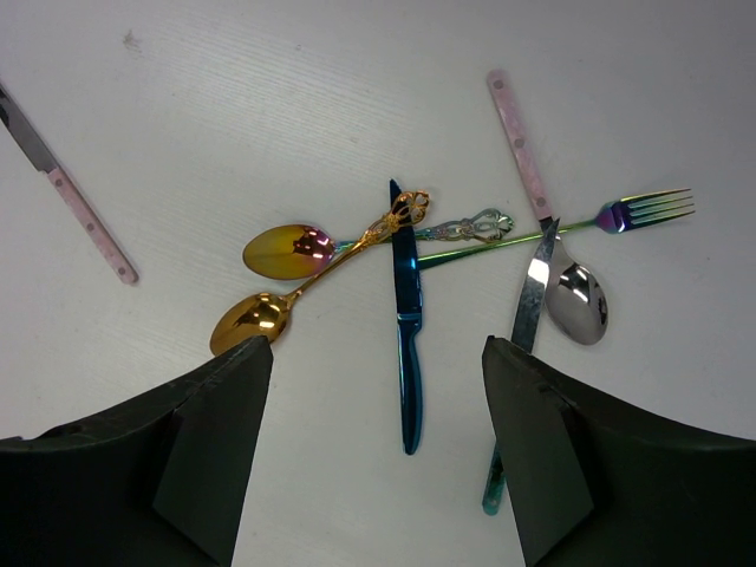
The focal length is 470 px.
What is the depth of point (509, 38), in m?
0.343
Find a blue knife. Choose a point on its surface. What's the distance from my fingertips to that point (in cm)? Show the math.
Where the fingertips would meet: pixel (374, 346), depth ≈ 14.9 cm
Blue knife: pixel (408, 288), depth ≈ 36.1 cm
Ahead = object depth - fingertip depth = 36.1 - 14.9 = 21.2 cm
Right of the fingertips ≈ 2.6 cm
Down from the fingertips ≈ -1.5 cm
Total distance = sqrt(ahead^2 + right^2 + down^2) = sqrt(21.2^2 + 2.6^2 + (-1.5)^2) = 21.4 cm
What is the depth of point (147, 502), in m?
0.072
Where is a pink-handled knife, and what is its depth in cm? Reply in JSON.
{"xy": [27, 138], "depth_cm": 39.2}
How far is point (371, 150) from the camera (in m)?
0.360
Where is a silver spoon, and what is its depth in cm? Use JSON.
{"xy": [575, 300], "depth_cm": 33.0}
